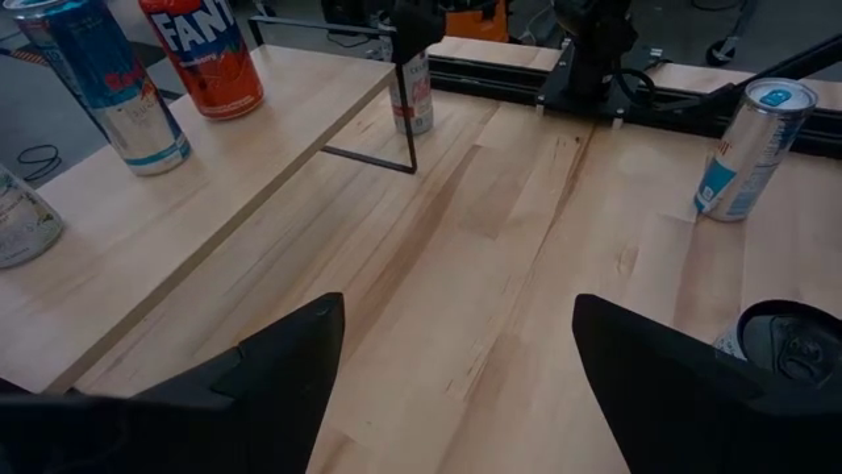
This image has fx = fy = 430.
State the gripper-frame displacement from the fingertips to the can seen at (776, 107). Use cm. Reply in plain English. The move that takes the tool tip to the can seen at (776, 107), in its own frame, is 28.7 cm right, 4.0 cm up and 27.8 cm forward.
